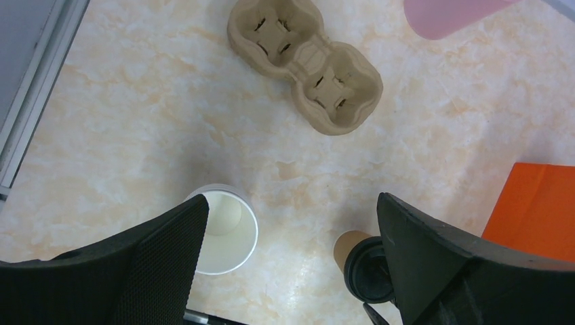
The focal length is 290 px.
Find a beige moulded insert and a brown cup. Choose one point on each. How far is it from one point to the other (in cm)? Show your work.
Beige moulded insert: at (280, 40), depth ≈ 39.7 cm
Brown cup: at (342, 244), depth ≈ 43.2 cm
Offset across the image ≈ 29.9 cm
Depth offset = 43.2 − 39.7 = 3.5 cm
Straight-line distance = √(offset across the image² + depth offset²) = √(29.9² + 3.5²) = 30.1 cm
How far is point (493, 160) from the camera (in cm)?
52.7
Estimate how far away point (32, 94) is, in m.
0.368
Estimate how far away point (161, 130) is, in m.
0.401
